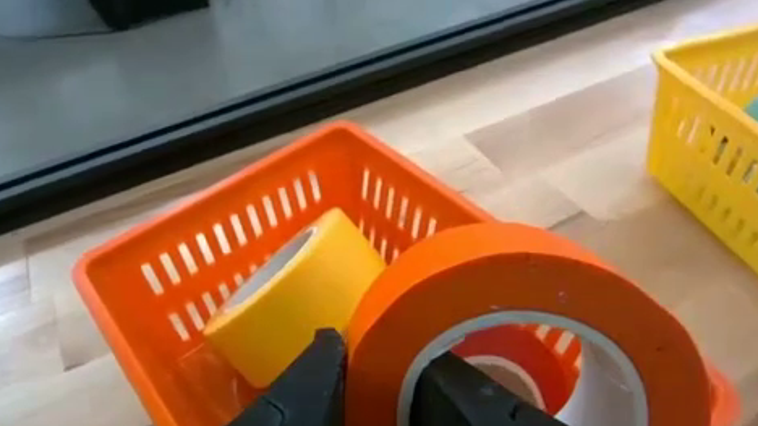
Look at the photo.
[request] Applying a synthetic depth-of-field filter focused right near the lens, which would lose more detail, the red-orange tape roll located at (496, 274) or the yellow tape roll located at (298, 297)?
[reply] The yellow tape roll.
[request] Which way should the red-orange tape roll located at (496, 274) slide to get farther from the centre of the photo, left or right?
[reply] Right.
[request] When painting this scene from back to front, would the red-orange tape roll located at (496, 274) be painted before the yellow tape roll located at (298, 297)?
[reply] No.
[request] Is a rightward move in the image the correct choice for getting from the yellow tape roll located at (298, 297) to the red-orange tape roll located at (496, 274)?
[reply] Yes.
